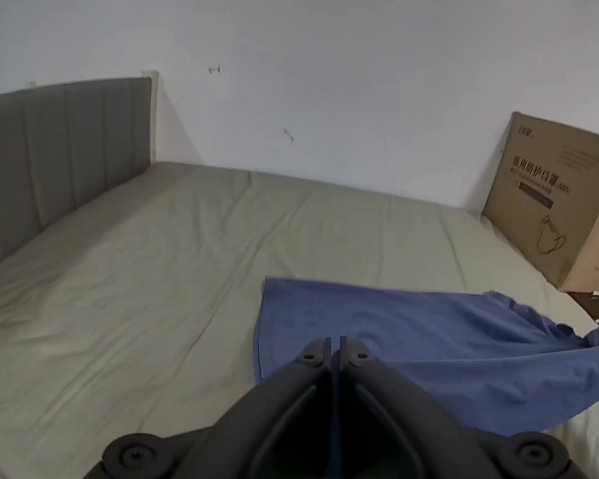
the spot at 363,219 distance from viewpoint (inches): 34
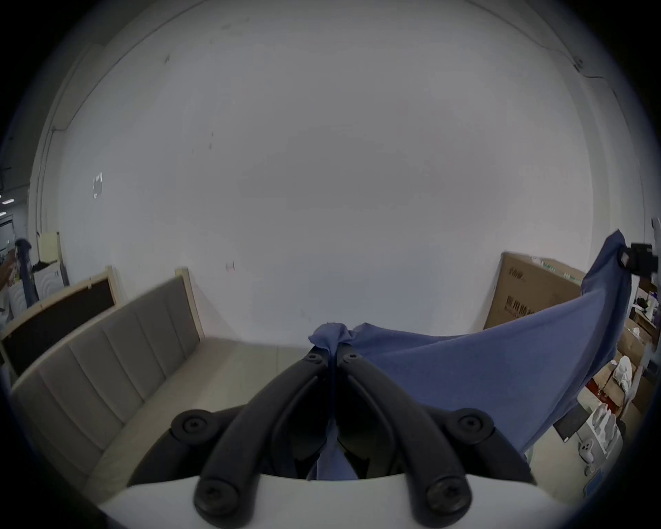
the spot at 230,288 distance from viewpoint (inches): 32
